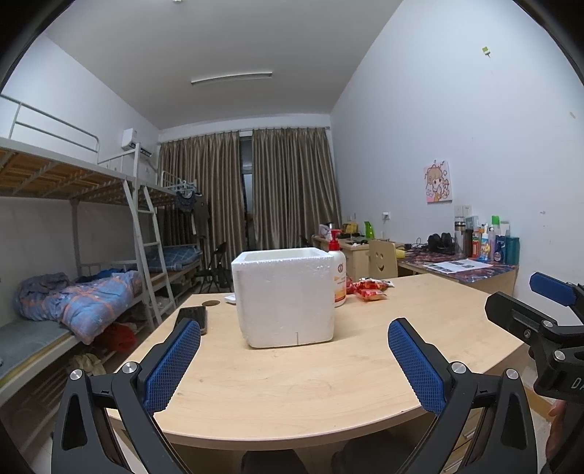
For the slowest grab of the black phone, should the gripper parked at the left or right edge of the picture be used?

Right

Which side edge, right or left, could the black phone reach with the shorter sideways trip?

Left

